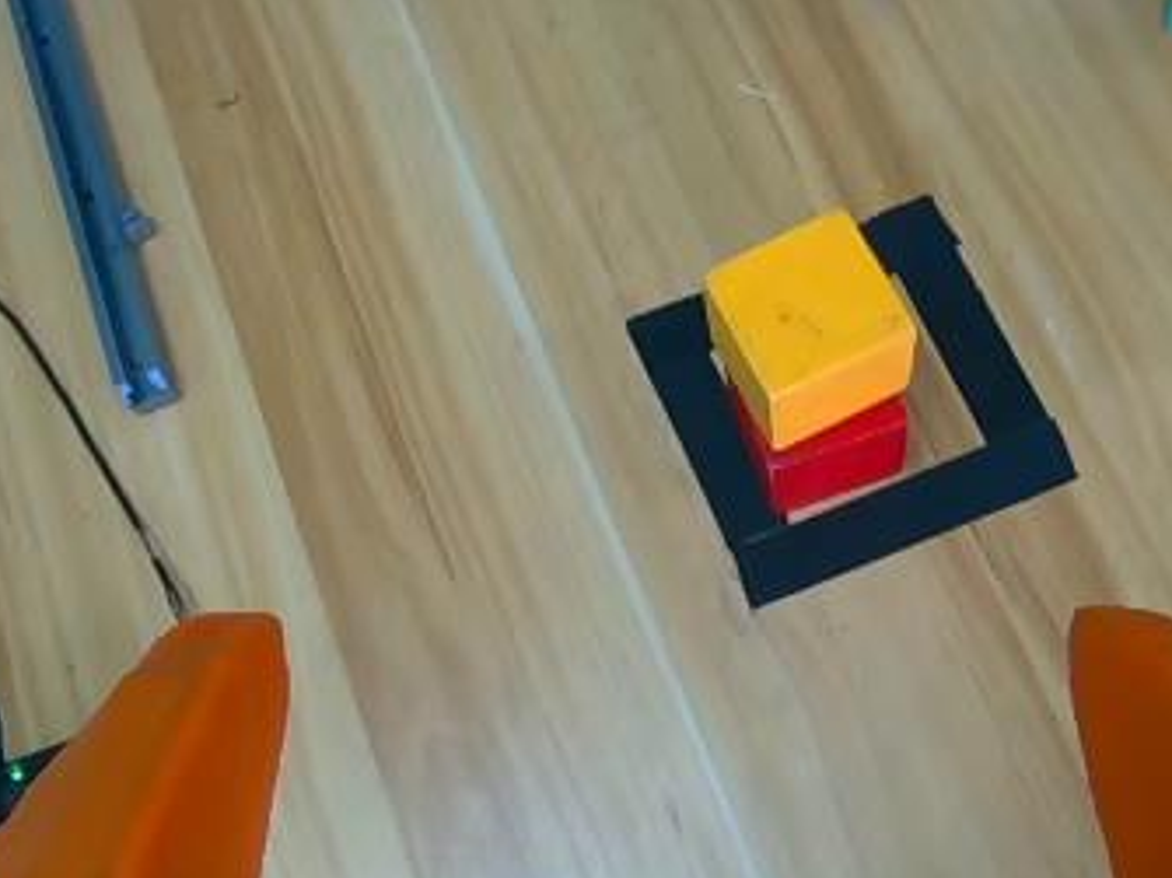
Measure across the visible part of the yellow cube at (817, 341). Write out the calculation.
Physical size ≈ 4.7 cm
Edge pixels: (768, 242), (853, 411)
Size in the image = sqrt((853 - 768)^2 + (411 - 242)^2) = 189 px
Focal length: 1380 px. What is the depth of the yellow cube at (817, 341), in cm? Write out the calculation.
Depth = focal length * physical size / size in the image = 1380 * 4.7 / 189 = 34.3 cm
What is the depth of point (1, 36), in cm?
49.6
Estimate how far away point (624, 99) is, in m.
0.452
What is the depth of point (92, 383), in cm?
45.3
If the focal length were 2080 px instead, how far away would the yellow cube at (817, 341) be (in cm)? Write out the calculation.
Depth = focal length * physical size / size in the image = 2080 * 4.7 / 189 = 51.7 cm
